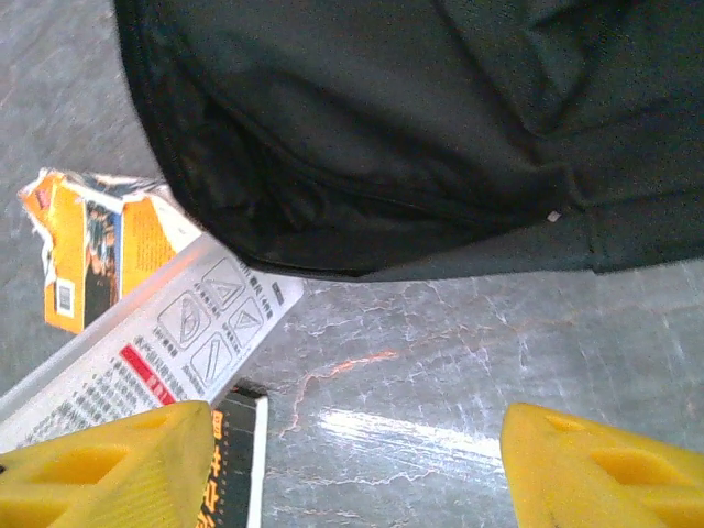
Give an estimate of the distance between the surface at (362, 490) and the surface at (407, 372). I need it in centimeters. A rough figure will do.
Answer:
Looks like 10 cm.
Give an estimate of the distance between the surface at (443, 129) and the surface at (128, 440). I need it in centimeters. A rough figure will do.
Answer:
Looks like 15 cm.
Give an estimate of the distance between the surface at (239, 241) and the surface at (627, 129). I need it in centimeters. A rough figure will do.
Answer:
Looks like 16 cm.
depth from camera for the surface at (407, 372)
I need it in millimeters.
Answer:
290 mm.
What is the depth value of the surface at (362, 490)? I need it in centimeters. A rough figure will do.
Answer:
Depth: 31 cm.
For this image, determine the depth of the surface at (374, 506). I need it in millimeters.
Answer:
I'd say 304 mm.
